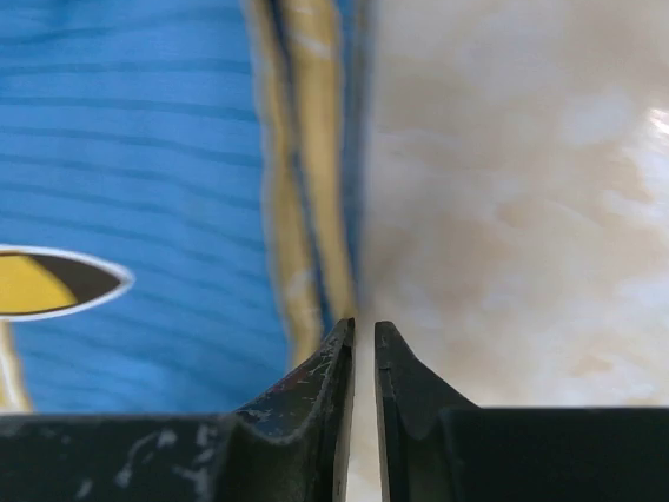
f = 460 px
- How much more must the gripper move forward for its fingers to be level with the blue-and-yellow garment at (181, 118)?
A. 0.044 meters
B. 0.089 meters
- A. 0.044 meters
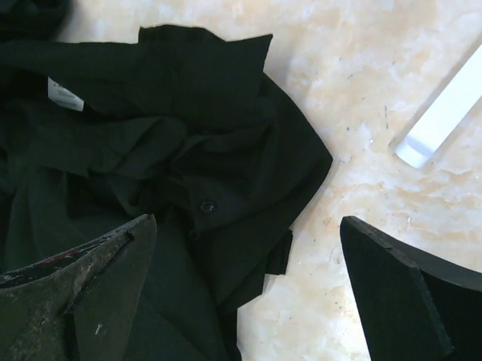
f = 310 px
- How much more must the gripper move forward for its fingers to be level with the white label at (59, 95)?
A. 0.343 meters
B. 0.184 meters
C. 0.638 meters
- B. 0.184 meters
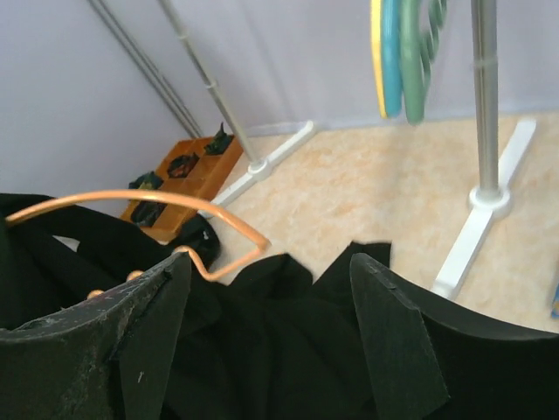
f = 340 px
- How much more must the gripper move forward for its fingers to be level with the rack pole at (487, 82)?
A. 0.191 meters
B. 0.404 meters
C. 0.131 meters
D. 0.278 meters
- D. 0.278 meters
